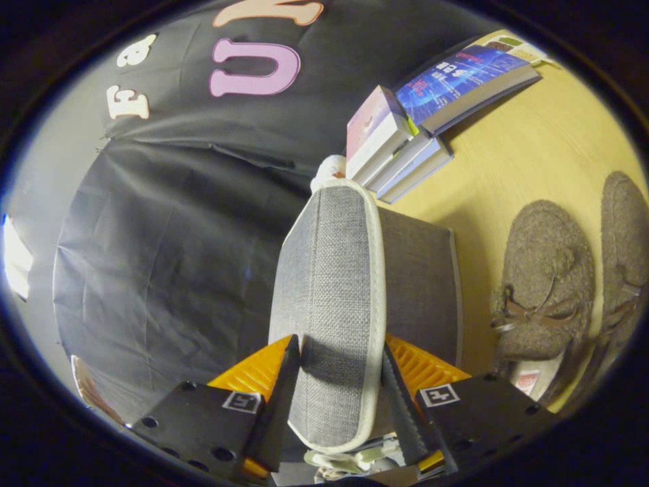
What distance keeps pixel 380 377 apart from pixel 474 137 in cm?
34.3

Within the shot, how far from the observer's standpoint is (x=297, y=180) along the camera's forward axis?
3.065 ft

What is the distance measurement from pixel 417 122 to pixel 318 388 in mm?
360

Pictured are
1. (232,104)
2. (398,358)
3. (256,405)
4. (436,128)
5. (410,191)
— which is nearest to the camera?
(256,405)

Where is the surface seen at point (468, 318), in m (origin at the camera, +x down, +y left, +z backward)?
(0.096, -0.161, -0.198)

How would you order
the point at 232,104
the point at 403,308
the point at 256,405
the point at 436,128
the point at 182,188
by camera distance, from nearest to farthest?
the point at 256,405
the point at 403,308
the point at 436,128
the point at 232,104
the point at 182,188

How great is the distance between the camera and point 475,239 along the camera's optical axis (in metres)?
0.218

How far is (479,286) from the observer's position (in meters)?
0.198

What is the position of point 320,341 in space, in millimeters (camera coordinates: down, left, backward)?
(67, 3, -121)

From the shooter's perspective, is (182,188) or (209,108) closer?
(209,108)

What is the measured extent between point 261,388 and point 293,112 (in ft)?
2.699

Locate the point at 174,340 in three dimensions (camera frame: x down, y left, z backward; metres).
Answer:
(0.410, 0.582, -0.621)

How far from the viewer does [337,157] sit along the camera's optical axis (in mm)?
602

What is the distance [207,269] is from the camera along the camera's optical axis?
2.423 feet

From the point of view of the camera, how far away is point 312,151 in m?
0.826

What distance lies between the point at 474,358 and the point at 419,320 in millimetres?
105

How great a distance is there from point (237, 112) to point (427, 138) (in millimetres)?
704

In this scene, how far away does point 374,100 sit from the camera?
1.198 feet

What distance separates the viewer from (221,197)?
2.676ft

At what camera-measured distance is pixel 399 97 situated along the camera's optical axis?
31.7 cm

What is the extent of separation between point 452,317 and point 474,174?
20.8 centimetres

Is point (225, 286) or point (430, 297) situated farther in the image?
point (225, 286)

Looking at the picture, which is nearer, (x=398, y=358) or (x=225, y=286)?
(x=398, y=358)
